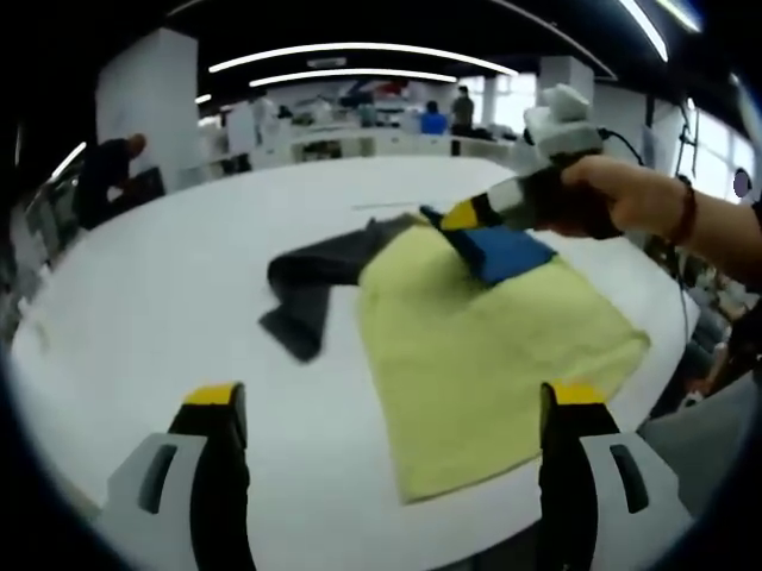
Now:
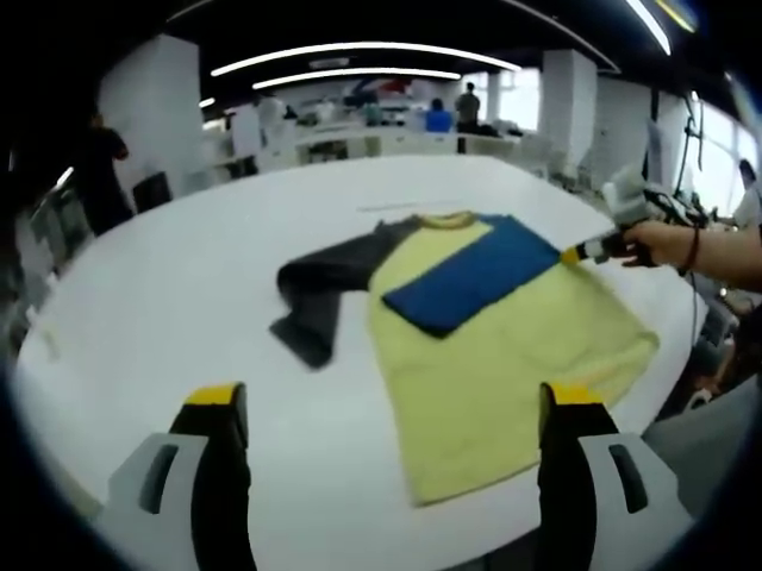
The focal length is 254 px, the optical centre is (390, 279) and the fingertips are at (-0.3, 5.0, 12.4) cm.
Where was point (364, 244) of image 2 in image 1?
[356, 240]
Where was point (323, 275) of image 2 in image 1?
[314, 269]
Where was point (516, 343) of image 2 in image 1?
[506, 339]
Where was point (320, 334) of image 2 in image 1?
[310, 327]
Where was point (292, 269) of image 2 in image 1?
[283, 262]
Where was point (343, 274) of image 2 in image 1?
[334, 269]
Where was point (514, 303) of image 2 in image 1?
[505, 300]
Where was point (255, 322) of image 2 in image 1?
[245, 316]
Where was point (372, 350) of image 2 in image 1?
[361, 343]
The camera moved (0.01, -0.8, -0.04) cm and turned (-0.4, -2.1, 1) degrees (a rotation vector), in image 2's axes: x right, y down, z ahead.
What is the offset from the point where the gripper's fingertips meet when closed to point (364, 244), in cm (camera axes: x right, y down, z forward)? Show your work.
In image 1: (356, 240)
Lens distortion: small
Corrected for the turn = (356, 240) rotated by (0.4, 2.1, -1) degrees = (365, 239)
Parallax in y = 239 - 244 = -5 px, too small to triangulate
Estimated depth ~ 37.0 cm
Right of the camera = (x - centre x) * depth / focal length = (364 - 390) * 37.0 / 254 = -3.8 cm
Down from the camera = (y - centre y) * depth / focal length = (244 - 279) * 37.0 / 254 = -5.1 cm
Offset = (right, down, depth) - fingertips = (-3.8, -5.1, 37.0) - (-0.3, 5.0, 12.4) = (-3.5, -10.1, 24.6) cm
Between the fingers? no
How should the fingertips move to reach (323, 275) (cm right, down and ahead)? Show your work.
In image 1: (314, 269)
Lens distortion: small
Corrected for the turn = (314, 269) rotated by (0.4, 2.1, -1) degrees = (324, 269)
Parallax in y = 269 - 275 = -6 px, too small to triangulate
Estimated depth ~ 31.1 cm
Right of the camera ~ -8.4 cm
Down from the camera ~ -0.5 cm
Offset = (right, down, depth) - fingertips = (-8.4, -0.5, 31.1) - (-0.3, 5.0, 12.4) = (-8.1, -5.5, 18.7) cm
Between the fingers? no
